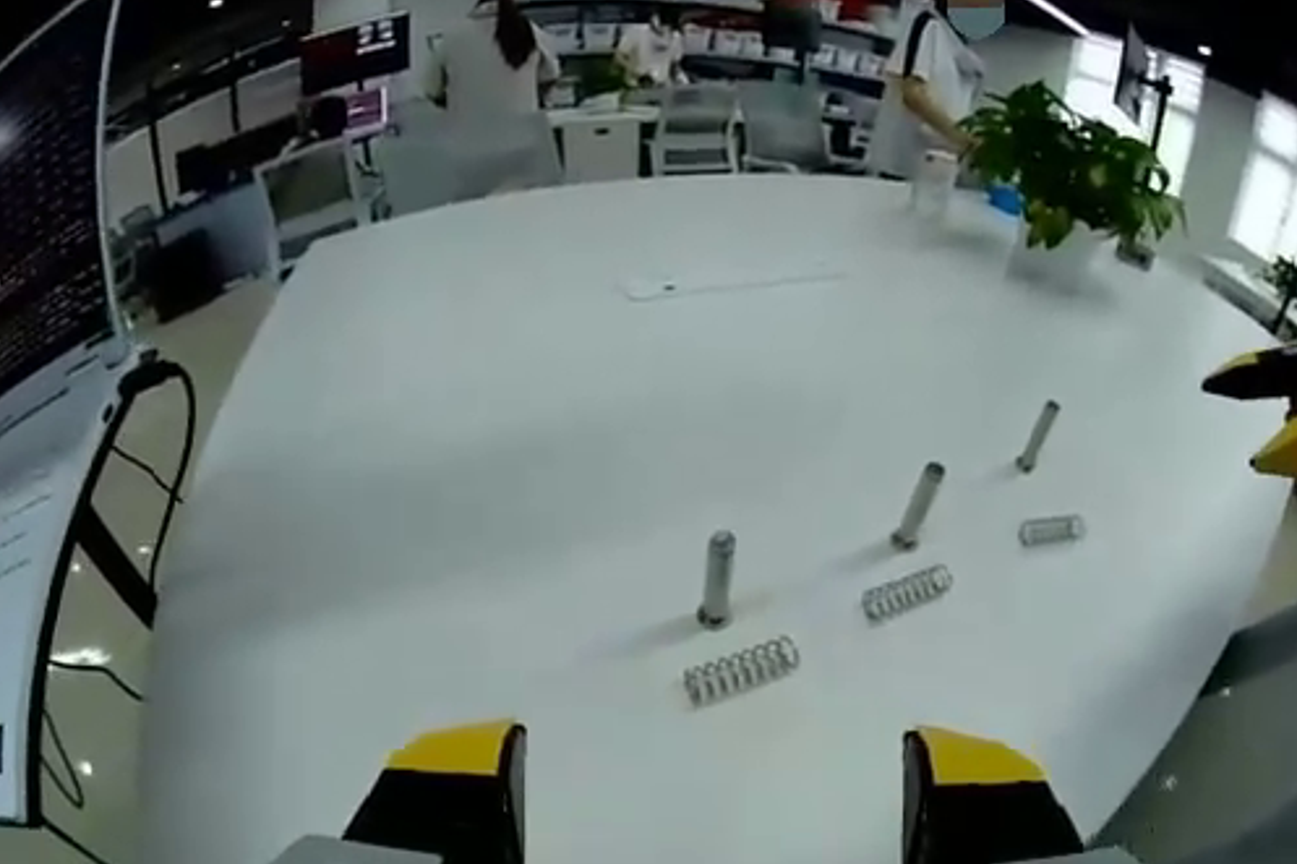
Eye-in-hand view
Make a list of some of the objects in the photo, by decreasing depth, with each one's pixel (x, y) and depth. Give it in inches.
- green potted plant: [598, 82]; 109.3 in
- gray office chair: [695, 134]; 101.8 in
- gray office chair: [784, 131]; 81.1 in
- gray office chair: [314, 191]; 61.7 in
- gray office chair: [424, 165]; 36.8 in
- green potted plant: [1071, 170]; 23.9 in
- metal spring: [1042, 531]; 12.8 in
- metal bolt: [904, 536]; 12.2 in
- metal spring: [885, 601]; 11.0 in
- metal bolt: [713, 612]; 10.3 in
- metal spring: [726, 677]; 9.5 in

